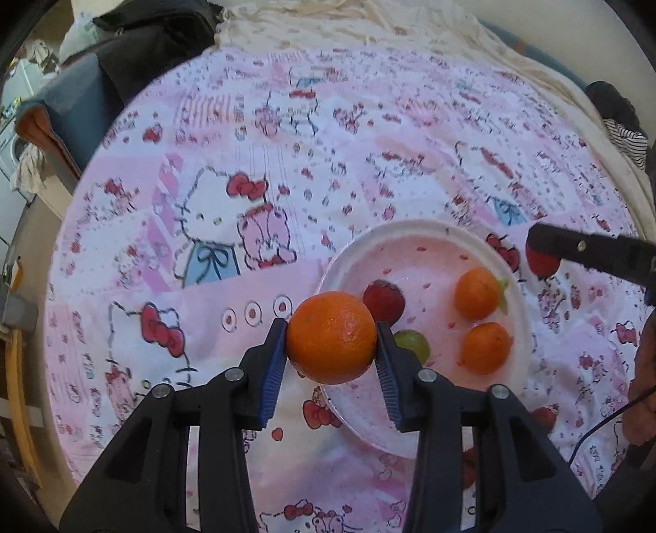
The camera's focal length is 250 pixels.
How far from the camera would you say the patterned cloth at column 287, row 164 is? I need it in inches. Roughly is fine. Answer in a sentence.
The patterned cloth at column 287, row 164 sits 10 inches from the camera.

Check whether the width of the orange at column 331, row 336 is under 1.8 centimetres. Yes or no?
no

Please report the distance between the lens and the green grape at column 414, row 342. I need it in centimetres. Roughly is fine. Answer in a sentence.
The camera sees the green grape at column 414, row 342 at a depth of 17 centimetres.

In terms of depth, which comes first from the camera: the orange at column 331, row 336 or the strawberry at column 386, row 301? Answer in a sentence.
Comparing the orange at column 331, row 336 and the strawberry at column 386, row 301, the smaller distance from the camera belongs to the orange.

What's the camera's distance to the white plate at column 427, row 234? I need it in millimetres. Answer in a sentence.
The distance between the lens and the white plate at column 427, row 234 is 217 millimetres.

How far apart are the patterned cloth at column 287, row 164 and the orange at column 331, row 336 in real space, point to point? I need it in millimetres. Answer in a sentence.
The estimated distance from the orange at column 331, row 336 to the patterned cloth at column 287, row 164 is 209 millimetres.

